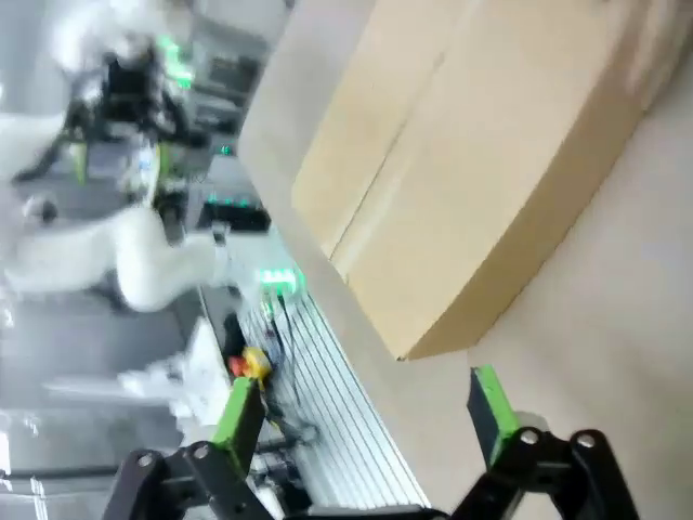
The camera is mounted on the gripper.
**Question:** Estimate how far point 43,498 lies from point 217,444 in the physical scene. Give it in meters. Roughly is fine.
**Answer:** 3.02 meters

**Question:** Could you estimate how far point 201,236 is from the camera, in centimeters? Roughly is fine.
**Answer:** 76 centimeters

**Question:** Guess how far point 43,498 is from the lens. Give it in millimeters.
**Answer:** 1741 millimeters

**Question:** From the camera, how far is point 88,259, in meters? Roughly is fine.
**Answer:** 0.62 meters

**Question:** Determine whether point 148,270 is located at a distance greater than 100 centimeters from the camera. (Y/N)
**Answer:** N

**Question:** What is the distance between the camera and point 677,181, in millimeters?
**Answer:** 214 millimeters

